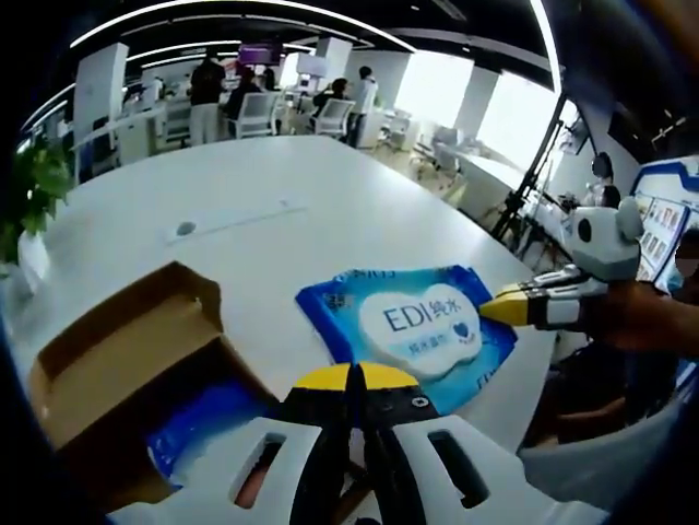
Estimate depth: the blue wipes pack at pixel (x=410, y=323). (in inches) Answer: 5.8 inches
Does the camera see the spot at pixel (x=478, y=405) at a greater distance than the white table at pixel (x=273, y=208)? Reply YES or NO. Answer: NO
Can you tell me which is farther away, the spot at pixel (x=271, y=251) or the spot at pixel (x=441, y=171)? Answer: the spot at pixel (x=441, y=171)
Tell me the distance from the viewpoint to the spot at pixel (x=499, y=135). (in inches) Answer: 132.9 inches
